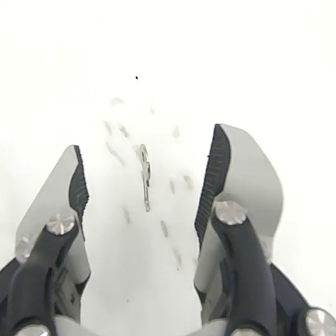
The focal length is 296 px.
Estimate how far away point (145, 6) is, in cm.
19.6
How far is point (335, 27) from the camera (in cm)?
18.8
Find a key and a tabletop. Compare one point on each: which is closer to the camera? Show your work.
Key: pixel (145, 176), depth ≈ 16.6 cm
Tabletop: pixel (286, 21), depth ≈ 18.9 cm
Depths: 16.6 < 18.9
Closer: key
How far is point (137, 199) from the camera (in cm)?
16.4
